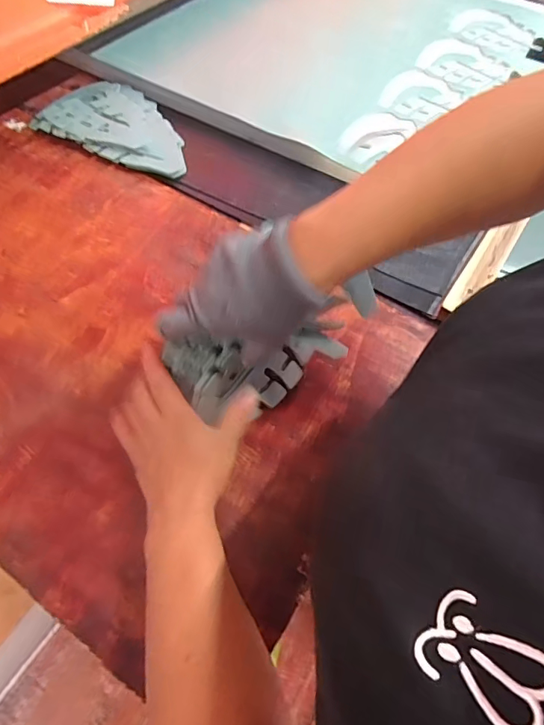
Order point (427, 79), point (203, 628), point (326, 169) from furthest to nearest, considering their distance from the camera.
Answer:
1. point (427, 79)
2. point (326, 169)
3. point (203, 628)

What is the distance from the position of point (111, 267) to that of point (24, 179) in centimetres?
19.9

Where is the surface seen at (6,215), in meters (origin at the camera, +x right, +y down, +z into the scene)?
(-0.325, -0.180, 0.550)

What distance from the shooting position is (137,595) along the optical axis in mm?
348

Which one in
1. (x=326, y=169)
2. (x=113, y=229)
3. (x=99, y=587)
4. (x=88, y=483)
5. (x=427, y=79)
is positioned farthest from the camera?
(x=427, y=79)

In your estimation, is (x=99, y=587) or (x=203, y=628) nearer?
(x=203, y=628)

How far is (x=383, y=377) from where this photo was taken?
0.452 metres

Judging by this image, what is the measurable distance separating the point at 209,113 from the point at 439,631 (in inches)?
26.46

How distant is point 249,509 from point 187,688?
0.462ft

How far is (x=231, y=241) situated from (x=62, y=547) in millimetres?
276

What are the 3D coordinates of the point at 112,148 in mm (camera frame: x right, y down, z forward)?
(-210, -282, 592)

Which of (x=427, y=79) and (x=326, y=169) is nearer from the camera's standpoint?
(x=326, y=169)

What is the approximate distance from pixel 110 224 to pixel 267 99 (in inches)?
16.64

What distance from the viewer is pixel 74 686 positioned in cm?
48.6

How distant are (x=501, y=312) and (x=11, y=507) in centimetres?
39.3

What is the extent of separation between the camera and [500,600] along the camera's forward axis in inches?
5.69

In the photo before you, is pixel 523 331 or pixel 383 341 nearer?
pixel 523 331

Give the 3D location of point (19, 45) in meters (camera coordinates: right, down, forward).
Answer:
(-0.319, -0.400, 0.567)

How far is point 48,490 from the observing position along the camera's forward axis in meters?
0.383

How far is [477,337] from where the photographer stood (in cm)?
22.7

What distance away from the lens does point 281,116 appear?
0.789 meters

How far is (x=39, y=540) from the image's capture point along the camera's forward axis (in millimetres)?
363

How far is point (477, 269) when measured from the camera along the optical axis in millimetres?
492
